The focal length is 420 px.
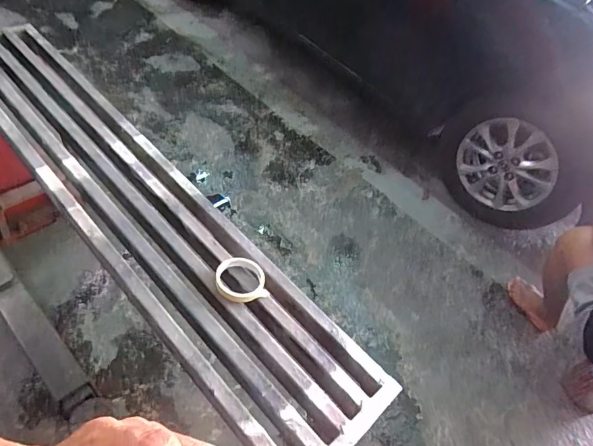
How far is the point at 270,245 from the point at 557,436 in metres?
1.27

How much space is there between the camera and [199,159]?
2.04 meters

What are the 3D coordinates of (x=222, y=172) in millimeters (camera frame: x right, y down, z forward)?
(-356, -238, 2010)

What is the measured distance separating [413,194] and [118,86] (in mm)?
1758

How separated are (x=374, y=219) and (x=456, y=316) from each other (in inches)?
22.33

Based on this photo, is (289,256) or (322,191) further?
(322,191)

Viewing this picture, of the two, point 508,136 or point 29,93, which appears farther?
point 508,136

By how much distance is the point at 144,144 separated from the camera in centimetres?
98.6

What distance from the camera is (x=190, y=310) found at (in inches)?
28.84

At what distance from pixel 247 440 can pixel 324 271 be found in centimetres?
117.2

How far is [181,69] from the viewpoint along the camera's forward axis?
2648mm

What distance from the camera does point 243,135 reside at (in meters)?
2.25

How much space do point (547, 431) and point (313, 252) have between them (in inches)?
42.31

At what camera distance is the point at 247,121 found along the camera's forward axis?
234.7cm

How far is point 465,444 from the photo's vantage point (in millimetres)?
1400

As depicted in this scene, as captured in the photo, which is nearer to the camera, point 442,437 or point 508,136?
point 442,437

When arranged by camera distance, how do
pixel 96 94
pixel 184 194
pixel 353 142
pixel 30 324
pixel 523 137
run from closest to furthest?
pixel 184 194, pixel 96 94, pixel 30 324, pixel 523 137, pixel 353 142

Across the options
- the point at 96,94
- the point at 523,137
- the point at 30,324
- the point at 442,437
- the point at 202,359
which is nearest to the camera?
the point at 202,359

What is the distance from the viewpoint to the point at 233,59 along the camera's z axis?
8.987 feet

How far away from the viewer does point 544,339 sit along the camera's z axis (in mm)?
1815

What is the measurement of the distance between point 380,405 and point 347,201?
144.4cm

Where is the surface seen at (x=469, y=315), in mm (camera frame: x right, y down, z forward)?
(732, 393, 1806)

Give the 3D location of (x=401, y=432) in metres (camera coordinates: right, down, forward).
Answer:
(0.349, 0.695, 1.380)
